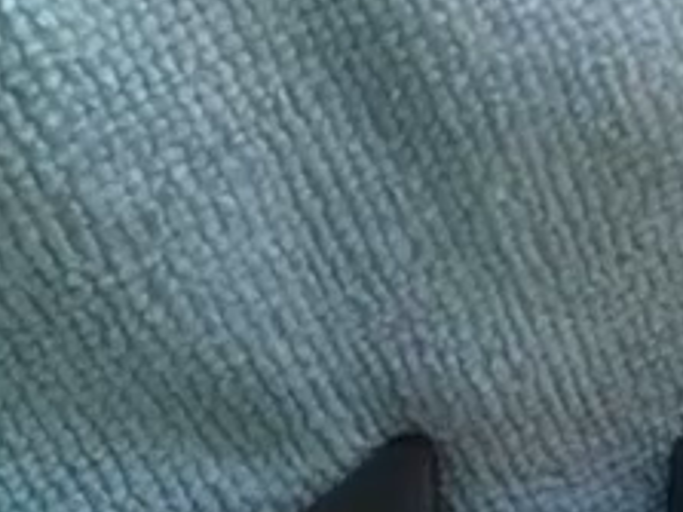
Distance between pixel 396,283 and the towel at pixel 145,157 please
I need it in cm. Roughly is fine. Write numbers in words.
three centimetres
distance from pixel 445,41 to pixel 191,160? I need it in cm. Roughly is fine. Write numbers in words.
three centimetres
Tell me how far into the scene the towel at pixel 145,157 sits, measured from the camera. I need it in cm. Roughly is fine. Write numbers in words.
nine centimetres
